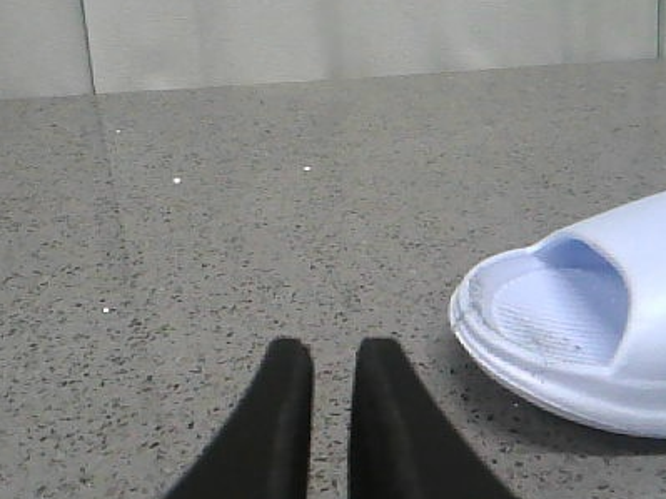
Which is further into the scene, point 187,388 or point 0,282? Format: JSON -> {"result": "point 0,282"}
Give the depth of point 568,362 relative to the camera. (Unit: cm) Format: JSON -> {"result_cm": 23.7}
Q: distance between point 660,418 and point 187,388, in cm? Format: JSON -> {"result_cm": 14.8}
